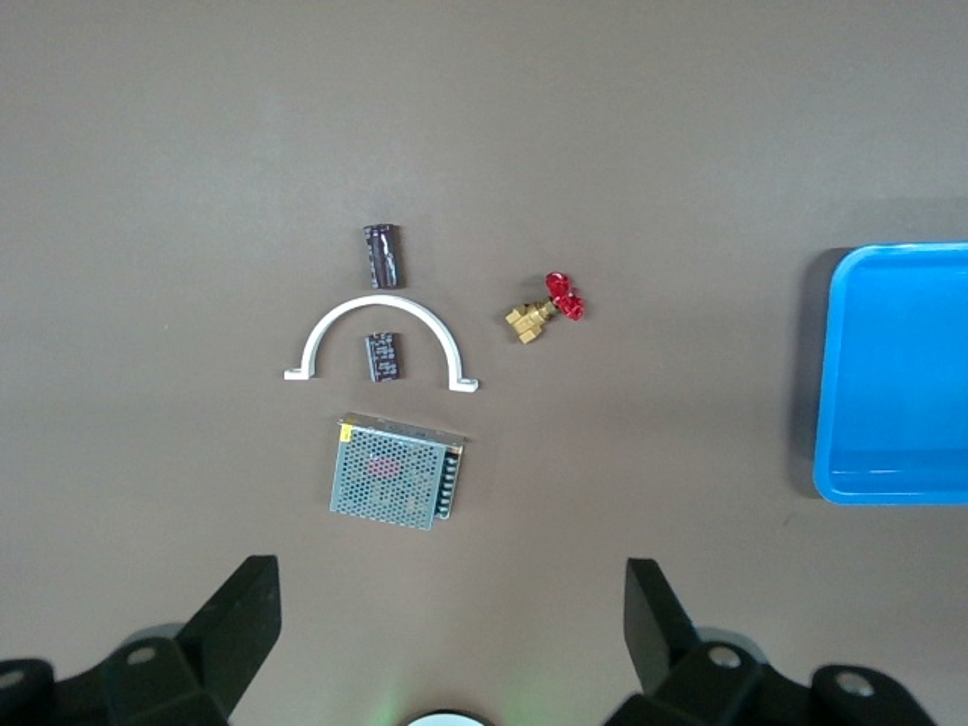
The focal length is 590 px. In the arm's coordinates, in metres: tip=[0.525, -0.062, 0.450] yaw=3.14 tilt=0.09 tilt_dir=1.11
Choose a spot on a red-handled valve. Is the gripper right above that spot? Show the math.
Red-handled valve: at (525, 318)
Going straight down, the gripper lands at: (497, 354)
Gap right in the picture ≈ 0.029 m
Gap up in the picture ≈ 0.040 m
Picture right, in the arm's axes = (cos(yaw), sin(yaw)) = (cos(3.14), sin(3.14)) = (-1.000, 0.002)
Picture up, in the arm's axes = (-sin(yaw), cos(yaw)) = (-0.002, -1.000)
Move = gap right * picture right + gap up * picture up = 0.029 * (-1.000, 0.002) + 0.040 * (-0.002, -1.000) = (-0.029, -0.040) m
Goal = tip + move = (0.525, -0.062) + (-0.029, -0.040) = (0.496, -0.102) m
Distance to move = sqrt((-0.029)^2 + (-0.040)^2) = 0.049 m
Lined up (within 0.02 m)? 0.049 >= 0.02, so no
